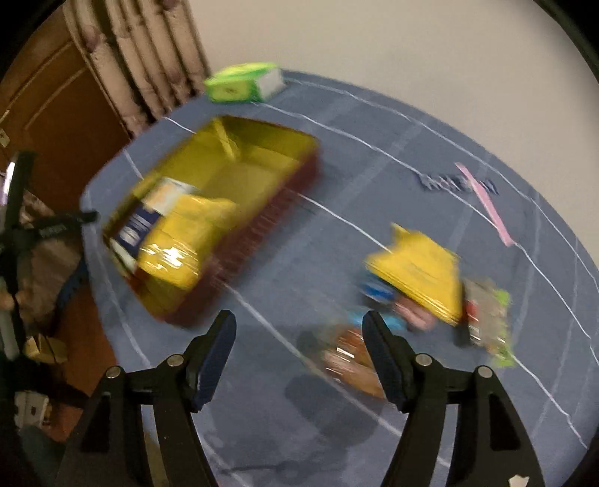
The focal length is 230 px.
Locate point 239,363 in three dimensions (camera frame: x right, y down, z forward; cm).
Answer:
(-5.0, 9.3, 17.8)

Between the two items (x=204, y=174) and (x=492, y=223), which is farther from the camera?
(x=204, y=174)

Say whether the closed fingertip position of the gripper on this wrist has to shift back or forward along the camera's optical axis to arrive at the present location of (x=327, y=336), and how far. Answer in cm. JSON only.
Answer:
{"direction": "forward", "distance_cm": 5.4}

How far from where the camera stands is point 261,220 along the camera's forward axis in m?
0.207

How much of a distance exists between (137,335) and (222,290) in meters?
0.116

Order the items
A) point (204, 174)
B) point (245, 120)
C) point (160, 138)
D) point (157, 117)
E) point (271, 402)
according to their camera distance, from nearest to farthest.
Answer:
1. point (271, 402)
2. point (245, 120)
3. point (204, 174)
4. point (160, 138)
5. point (157, 117)

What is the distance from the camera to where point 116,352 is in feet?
0.607

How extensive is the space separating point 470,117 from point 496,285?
289mm

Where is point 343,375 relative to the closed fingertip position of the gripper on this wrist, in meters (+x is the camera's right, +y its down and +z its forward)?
(0.033, 0.054, 0.025)

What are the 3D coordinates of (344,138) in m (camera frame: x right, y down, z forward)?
(0.066, -0.164, 0.292)

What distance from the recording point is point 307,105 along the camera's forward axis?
1.137 feet

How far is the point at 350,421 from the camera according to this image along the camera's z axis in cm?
14.7

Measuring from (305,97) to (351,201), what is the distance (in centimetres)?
27.1

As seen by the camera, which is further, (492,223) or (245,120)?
(245,120)

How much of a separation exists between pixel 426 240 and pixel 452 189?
129mm

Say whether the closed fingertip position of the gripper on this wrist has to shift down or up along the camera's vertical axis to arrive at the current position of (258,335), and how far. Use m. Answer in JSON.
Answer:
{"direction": "down", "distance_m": 0.033}

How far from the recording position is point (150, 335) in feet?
0.636

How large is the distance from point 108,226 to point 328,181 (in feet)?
0.926

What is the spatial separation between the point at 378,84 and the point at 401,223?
1.082ft

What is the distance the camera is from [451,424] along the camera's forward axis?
12.8cm

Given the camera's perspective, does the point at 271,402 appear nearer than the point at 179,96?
Yes

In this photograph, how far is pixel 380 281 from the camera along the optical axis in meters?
0.175

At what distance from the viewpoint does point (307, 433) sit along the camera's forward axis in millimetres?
146

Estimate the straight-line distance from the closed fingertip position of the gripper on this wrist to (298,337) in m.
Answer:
0.065

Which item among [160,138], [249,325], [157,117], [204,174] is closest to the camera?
[249,325]

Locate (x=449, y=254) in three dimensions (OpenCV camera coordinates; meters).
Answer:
(0.130, 0.000, 0.168)

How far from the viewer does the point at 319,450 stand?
0.137 meters
